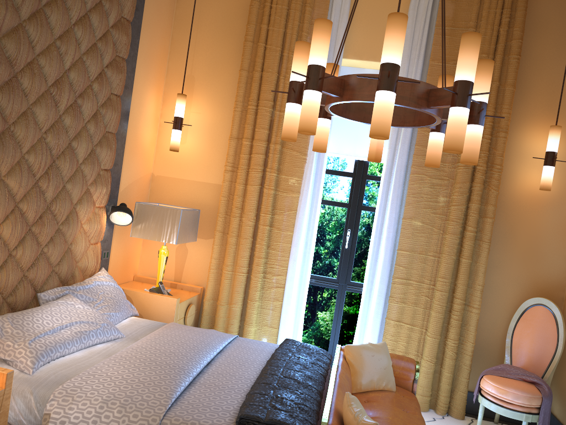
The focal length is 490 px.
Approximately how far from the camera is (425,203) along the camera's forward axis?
4268 mm

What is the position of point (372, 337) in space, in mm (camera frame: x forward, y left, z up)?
(4341, -791, -1013)

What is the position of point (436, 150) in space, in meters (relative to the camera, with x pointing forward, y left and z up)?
(2.86, -0.89, 0.42)

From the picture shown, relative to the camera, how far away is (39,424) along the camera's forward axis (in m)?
2.36

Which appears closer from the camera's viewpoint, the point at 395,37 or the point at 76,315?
the point at 395,37

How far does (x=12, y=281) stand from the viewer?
9.66 feet

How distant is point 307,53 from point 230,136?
1936 mm

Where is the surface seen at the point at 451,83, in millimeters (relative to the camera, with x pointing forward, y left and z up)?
(2847, -978, 810)

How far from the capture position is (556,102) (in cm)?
422

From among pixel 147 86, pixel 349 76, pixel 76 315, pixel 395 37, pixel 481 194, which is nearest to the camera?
pixel 395 37

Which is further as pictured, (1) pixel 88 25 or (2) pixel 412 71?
(2) pixel 412 71

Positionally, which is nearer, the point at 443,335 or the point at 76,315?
the point at 76,315

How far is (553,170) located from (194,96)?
326 cm

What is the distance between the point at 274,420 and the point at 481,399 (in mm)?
2294

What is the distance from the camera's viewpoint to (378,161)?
10.0 ft

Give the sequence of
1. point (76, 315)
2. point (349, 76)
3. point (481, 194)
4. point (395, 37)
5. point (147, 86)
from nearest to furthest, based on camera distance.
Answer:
1. point (395, 37)
2. point (349, 76)
3. point (76, 315)
4. point (481, 194)
5. point (147, 86)

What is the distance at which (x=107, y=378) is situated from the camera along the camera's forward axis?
2534 millimetres

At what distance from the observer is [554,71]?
4.22m

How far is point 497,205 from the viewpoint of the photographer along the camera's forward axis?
14.2 feet

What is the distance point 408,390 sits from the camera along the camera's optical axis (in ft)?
11.8

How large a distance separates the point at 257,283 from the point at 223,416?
2109 millimetres

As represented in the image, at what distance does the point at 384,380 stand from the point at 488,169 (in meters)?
2.02

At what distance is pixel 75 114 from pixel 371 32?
2686mm
